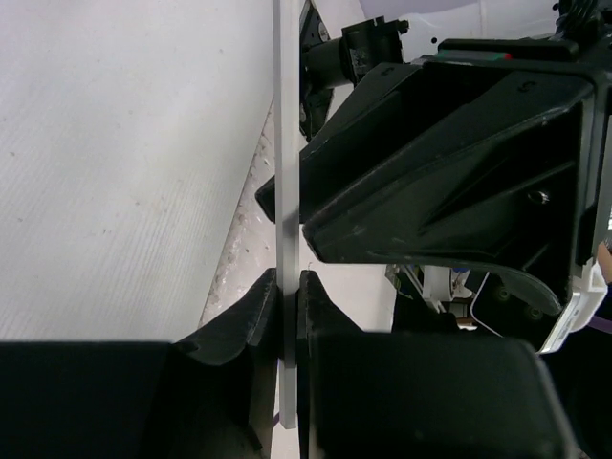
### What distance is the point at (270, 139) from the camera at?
The depth is 45.8 centimetres.

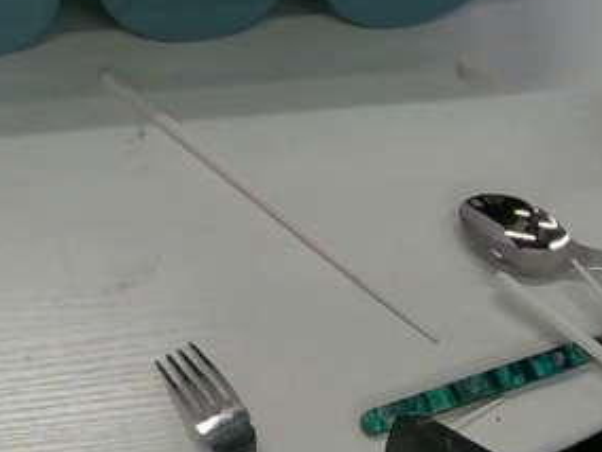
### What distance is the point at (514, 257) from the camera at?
The depth is 44.0 centimetres.

